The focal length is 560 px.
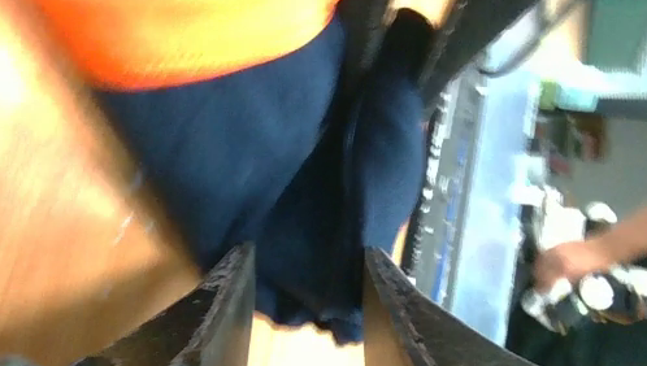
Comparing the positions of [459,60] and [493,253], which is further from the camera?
[493,253]

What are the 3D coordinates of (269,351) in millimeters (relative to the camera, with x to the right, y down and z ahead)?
(-18, 57, 189)

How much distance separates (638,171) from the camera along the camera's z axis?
4025 millimetres

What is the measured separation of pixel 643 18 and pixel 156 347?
960mm

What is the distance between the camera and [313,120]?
0.141 m

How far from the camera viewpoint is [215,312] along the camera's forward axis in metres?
0.096

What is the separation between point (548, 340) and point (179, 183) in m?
0.887

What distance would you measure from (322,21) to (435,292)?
0.304 metres

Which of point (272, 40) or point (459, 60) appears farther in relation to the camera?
point (459, 60)

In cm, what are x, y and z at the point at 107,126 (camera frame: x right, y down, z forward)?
(-4.5, -1.2, 11.7)

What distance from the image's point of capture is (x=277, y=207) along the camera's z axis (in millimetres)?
149

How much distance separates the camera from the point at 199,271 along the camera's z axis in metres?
0.148

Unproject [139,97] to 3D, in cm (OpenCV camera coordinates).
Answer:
(-3.6, -1.7, 10.9)

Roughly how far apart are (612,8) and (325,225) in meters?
0.864

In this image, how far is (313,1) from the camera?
12.4cm

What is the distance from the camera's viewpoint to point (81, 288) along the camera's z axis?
0.373 ft

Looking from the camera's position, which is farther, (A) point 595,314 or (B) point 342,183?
(A) point 595,314

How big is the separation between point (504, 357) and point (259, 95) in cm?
7.3

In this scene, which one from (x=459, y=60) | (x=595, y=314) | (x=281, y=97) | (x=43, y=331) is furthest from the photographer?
(x=595, y=314)

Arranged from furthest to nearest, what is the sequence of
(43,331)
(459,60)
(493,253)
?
(493,253), (459,60), (43,331)

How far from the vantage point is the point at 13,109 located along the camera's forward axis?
0.318 ft

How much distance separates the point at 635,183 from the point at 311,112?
4442 millimetres

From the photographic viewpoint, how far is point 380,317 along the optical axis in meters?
0.104
